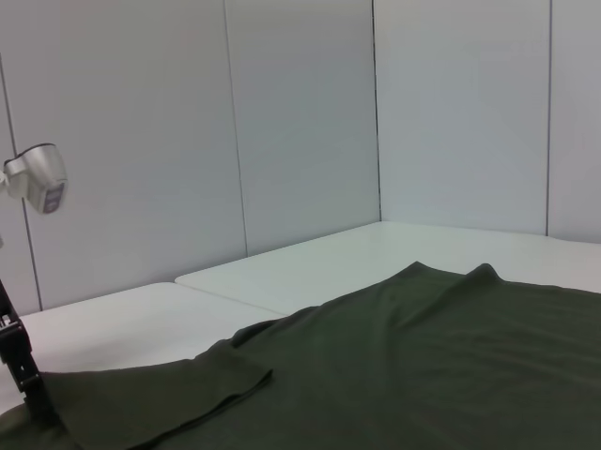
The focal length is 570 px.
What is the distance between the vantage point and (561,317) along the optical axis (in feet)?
2.192

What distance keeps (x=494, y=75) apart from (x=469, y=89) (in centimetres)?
6.0

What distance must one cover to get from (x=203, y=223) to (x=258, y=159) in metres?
0.176

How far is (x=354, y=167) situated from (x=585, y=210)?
1.630 ft

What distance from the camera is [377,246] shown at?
1.129 metres

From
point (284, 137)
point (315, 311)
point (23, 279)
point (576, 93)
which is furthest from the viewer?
point (284, 137)

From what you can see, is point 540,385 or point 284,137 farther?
point 284,137

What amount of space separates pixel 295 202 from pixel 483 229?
15.69 inches

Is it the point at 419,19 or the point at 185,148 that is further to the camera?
the point at 419,19

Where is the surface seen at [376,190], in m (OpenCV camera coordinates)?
(0.170, -0.087, 1.377)

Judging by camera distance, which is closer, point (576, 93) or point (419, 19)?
point (576, 93)

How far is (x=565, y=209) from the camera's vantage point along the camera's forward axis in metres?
1.058

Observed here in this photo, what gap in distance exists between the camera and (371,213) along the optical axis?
1378 millimetres

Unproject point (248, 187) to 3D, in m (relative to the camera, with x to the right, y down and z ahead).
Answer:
(-0.114, -0.079, 1.130)

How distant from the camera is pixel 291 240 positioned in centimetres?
122.0

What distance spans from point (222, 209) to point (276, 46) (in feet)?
1.135

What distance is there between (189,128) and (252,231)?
24.3 centimetres

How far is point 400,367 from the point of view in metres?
0.563

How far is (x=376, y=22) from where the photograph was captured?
4.268 ft

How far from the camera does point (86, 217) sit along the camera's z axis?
0.925m

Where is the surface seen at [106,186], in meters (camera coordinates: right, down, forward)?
(-0.328, -0.067, 0.941)

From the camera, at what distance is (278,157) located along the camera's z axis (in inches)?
46.14

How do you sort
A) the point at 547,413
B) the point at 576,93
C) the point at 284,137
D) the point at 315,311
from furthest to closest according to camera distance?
1. the point at 284,137
2. the point at 576,93
3. the point at 315,311
4. the point at 547,413
